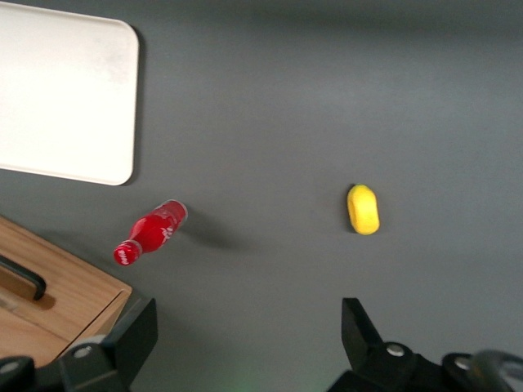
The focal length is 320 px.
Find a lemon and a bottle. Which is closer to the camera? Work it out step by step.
Lemon: at (362, 203), depth ≈ 50.0 cm
Bottle: at (155, 228), depth ≈ 44.5 cm
Depths: 44.5 < 50.0
Closer: bottle
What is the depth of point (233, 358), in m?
0.631
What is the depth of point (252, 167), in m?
0.540
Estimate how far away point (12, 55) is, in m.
0.509
